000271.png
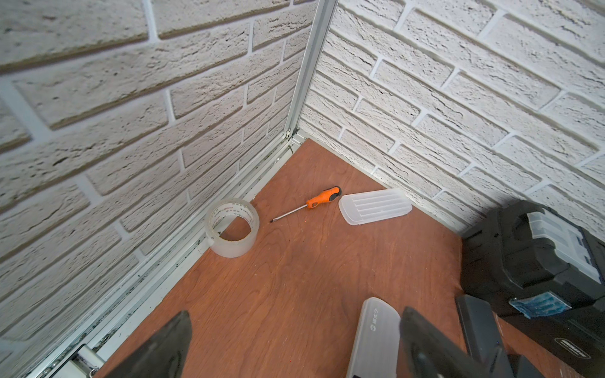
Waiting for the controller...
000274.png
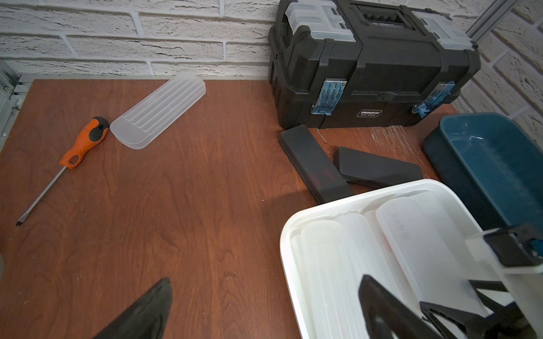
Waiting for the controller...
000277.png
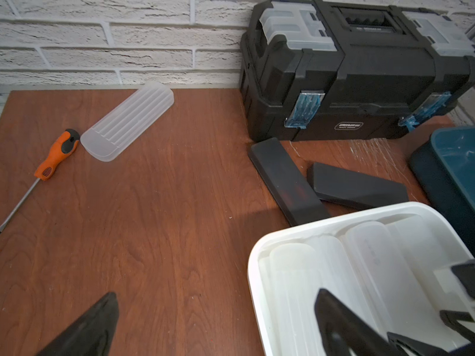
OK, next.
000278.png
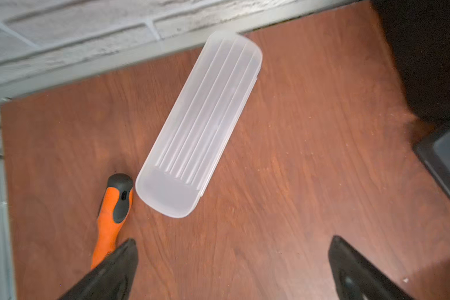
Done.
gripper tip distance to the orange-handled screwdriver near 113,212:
7.3 in.
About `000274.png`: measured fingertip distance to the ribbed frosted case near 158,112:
17.0 in.
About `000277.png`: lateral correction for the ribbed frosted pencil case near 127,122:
Left.
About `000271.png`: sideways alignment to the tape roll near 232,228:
Left 5.2 in.
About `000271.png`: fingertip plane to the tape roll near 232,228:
11.5 in.
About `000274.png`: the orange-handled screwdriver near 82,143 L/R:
Left.
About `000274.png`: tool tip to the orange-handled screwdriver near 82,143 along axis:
10.5 in.
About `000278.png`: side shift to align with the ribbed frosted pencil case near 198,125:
Left 1.8 in.
